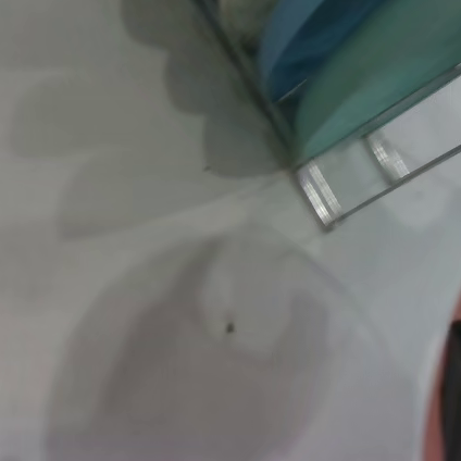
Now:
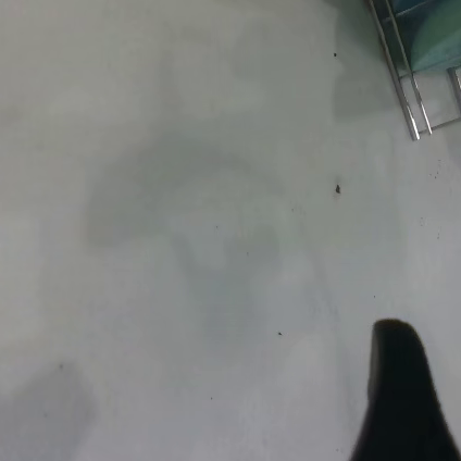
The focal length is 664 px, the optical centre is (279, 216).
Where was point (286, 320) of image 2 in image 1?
out of view
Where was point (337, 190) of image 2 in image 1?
[230, 330]
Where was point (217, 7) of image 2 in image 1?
[25, 162]
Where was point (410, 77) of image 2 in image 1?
[309, 164]
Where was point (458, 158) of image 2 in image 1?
[391, 233]
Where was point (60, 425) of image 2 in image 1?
out of view
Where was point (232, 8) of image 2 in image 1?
[47, 157]
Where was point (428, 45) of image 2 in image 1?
[305, 135]
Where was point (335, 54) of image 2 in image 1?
[204, 167]
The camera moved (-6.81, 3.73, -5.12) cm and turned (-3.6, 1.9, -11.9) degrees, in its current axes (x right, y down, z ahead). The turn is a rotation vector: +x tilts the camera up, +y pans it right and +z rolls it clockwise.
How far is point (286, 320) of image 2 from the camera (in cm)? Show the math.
Match in image 1: out of view, so can't triangulate
Estimated depth: about 29.2 cm
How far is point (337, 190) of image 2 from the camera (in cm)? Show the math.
Match in image 1: (230, 330)
Lens distortion: small
Corrected for the turn = (230, 330) rotated by (3.6, -1.9, 11.9) degrees = (190, 273)
Shift in x = 190 - 337 = -147 px
Pixels from centre = 190 - 279 = -89 px
Depth = (focal length * move right - pixels from centre * move ahead) / shift = (664 * (-6.81) - (-89) * (-5.12)) / (-147) = (-4521.84 - 455.68) / (-147) = -4977.52 / (-147) = 33.9 cm
